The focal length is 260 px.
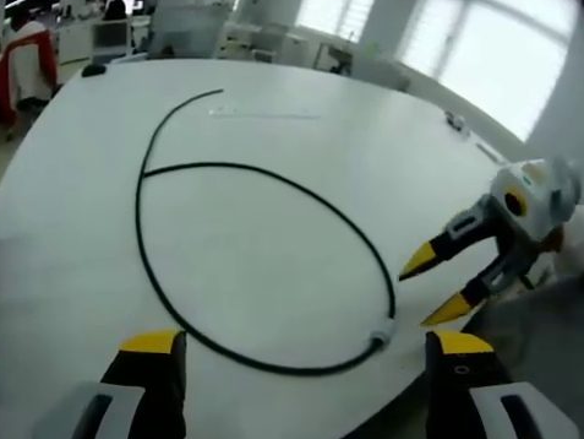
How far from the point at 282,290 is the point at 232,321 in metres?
0.06

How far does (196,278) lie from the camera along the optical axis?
243 mm

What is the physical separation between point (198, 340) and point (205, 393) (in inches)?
1.90

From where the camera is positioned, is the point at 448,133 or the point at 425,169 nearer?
the point at 425,169

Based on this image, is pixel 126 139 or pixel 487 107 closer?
pixel 126 139

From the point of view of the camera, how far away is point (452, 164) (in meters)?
0.72

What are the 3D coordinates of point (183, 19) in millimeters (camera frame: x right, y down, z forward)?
(-646, -1147, 1059)

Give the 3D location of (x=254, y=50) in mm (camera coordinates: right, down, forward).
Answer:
(-392, -1652, 2140)

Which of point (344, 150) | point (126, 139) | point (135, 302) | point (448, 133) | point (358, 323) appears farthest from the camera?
point (448, 133)

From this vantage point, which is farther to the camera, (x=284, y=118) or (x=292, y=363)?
(x=284, y=118)

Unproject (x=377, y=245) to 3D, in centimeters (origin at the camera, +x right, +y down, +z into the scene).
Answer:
(11.9, 3.7, 34.7)

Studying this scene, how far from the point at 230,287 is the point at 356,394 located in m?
0.16

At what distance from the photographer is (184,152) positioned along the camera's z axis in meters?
0.39

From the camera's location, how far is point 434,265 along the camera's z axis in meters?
0.23

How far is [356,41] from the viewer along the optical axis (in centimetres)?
256.1

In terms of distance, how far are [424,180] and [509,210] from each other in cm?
40.5

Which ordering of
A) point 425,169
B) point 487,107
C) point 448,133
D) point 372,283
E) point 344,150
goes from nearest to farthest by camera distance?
1. point 372,283
2. point 344,150
3. point 425,169
4. point 448,133
5. point 487,107

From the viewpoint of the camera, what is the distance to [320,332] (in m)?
0.24

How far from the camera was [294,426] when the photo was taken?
164mm

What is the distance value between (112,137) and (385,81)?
64.88 inches

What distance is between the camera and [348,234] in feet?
1.14

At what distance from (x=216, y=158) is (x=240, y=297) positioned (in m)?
0.24

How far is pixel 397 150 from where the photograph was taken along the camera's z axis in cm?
63.4
